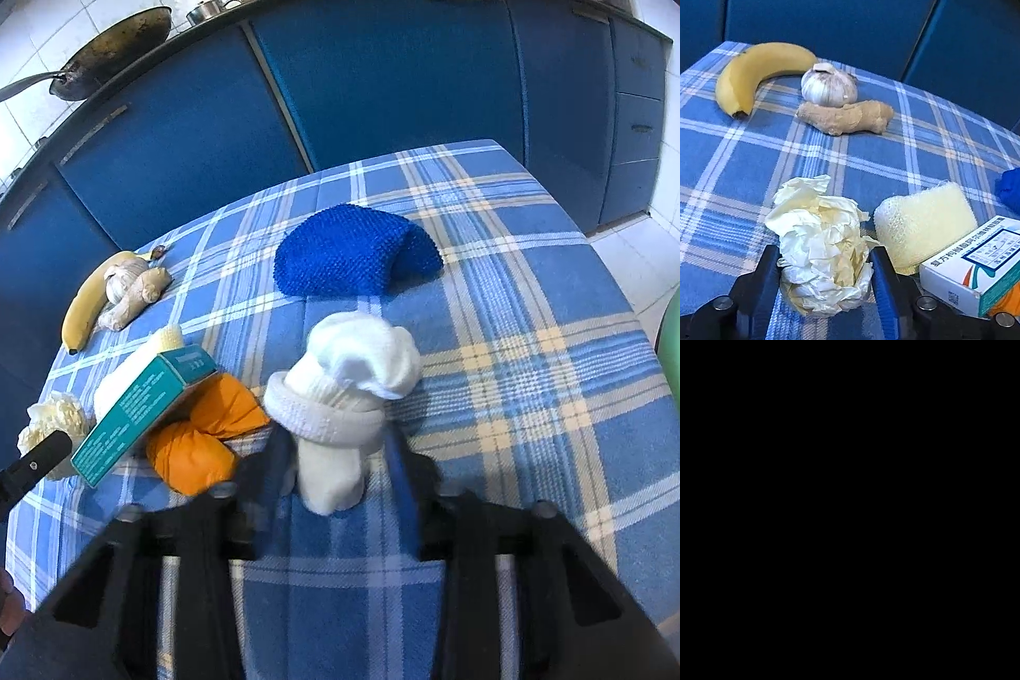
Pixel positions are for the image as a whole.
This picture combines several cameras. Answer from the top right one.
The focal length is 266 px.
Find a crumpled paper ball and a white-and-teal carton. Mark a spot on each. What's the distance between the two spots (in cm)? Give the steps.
Crumpled paper ball: pixel (823, 247), depth ≈ 10.7 cm
White-and-teal carton: pixel (989, 264), depth ≈ 12.7 cm
Difference across the image ≈ 9.6 cm
Depth difference = 12.7 - 10.7 = 2.0 cm
Straight-line distance = √(difference across the image² + depth difference²) = √(9.6² + 2.0²) = 9.8 cm
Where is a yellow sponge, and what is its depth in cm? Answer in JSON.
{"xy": [924, 221], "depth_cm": 16.2}
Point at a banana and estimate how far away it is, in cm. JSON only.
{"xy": [757, 71], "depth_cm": 23.1}
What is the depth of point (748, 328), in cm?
6.8
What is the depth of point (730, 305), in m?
0.074
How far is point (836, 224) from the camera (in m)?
0.116
